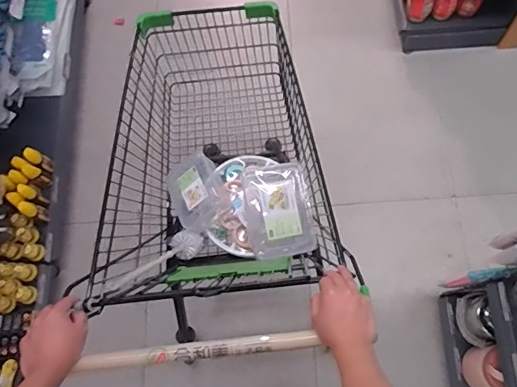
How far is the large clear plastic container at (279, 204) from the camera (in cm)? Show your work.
Endpoints: (271, 165), (284, 257)
True size ≈ 24.7 cm
Size in the image = √((284 − 271)² + (257 − 165)²) = 93 px
Focal length ≈ 440 px
Depth = focal length × true size / size in the image = 440 × 24.7 / 93 = 116.9 cm
